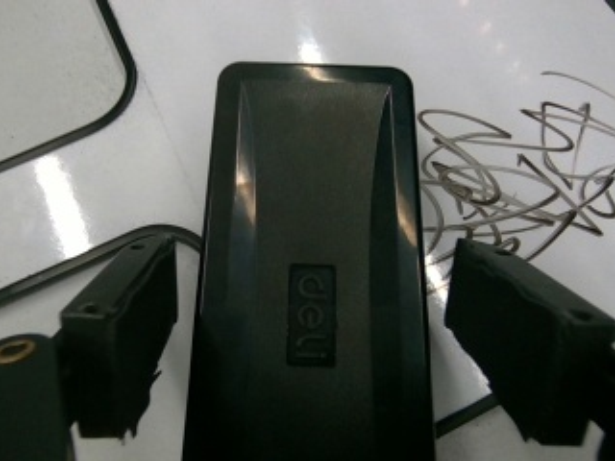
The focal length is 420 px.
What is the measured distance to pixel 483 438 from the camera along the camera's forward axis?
11.3cm

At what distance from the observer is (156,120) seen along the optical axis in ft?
0.426

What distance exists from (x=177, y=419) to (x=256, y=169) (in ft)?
0.228

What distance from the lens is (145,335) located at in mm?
71

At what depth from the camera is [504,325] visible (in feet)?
0.250

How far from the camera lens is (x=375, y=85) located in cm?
10.4

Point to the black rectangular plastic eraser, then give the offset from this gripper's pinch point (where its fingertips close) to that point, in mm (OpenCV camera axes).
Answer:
[306,260], offset (1, 0, -22)

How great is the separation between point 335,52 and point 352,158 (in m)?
0.061

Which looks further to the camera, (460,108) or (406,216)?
(460,108)

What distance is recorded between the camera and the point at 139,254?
0.080m

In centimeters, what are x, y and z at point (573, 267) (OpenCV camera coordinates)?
(7.5, 1.1, 12.5)

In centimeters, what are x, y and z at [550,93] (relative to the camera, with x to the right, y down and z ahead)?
(7.8, -4.5, 14.2)

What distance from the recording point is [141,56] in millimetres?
136

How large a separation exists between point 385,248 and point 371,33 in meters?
0.088

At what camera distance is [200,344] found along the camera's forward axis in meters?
0.084

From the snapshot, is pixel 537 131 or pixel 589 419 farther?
pixel 537 131

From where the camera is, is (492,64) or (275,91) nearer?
(275,91)

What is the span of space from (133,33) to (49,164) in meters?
0.054
